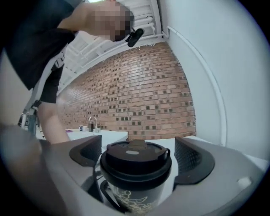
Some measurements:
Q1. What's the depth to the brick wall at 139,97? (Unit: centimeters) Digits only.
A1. 83.6

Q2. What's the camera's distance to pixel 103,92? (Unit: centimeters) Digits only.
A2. 104.9

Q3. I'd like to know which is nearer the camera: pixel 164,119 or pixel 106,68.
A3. pixel 164,119

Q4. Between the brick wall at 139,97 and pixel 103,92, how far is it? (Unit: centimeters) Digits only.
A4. 65.8

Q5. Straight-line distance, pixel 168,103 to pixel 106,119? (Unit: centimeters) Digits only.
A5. 89.6

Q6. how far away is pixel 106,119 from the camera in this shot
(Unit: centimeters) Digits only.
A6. 91.5

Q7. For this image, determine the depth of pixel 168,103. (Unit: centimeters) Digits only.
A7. 71.3

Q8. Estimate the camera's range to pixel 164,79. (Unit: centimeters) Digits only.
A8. 78.9

